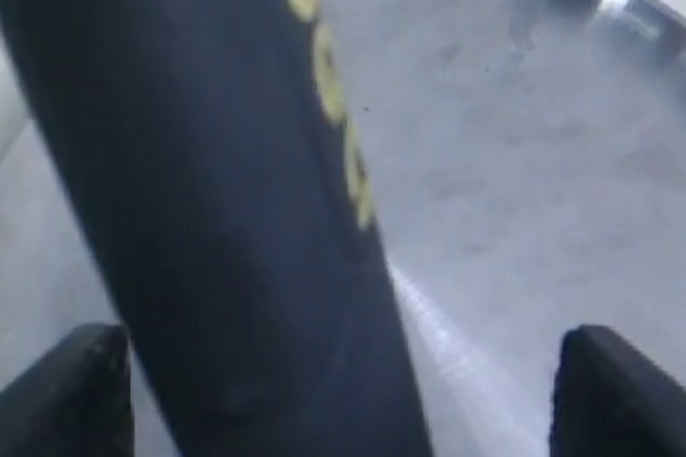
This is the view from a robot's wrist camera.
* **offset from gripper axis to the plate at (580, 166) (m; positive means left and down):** [-0.08, 0.04]
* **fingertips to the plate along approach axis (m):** 0.18
